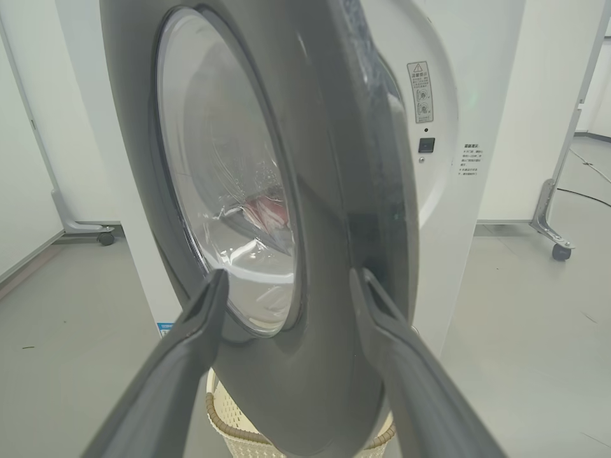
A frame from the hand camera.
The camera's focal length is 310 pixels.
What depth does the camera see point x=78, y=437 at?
about 52.4 cm

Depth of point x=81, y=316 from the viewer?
about 83.8 cm

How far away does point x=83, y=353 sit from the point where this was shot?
about 71.1 cm

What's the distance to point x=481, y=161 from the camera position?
about 47.1 cm

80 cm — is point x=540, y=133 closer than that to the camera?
no

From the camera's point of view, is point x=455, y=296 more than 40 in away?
no

